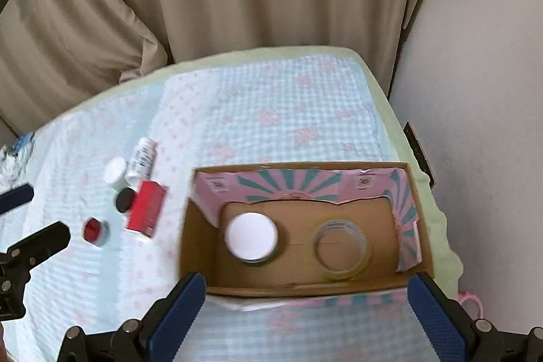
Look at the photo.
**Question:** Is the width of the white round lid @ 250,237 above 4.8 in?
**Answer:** No

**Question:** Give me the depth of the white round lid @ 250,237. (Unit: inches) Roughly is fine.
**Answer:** Around 13 in

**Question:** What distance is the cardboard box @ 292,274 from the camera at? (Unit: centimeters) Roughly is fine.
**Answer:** Around 35 cm

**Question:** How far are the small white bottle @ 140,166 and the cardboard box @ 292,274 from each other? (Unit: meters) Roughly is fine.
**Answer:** Around 0.37 m

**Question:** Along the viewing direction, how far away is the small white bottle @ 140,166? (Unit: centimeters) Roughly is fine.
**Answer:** Around 41 cm

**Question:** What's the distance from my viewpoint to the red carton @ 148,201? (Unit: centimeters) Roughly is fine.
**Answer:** Around 37 cm

